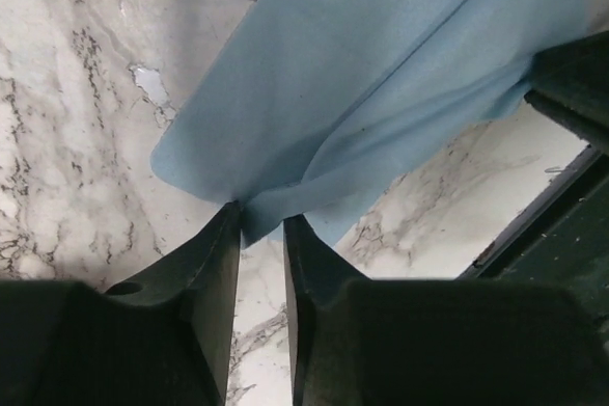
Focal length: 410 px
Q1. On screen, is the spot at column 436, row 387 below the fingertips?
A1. yes

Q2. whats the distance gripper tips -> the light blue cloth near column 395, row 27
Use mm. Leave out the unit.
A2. 78

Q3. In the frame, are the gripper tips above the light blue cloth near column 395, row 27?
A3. no

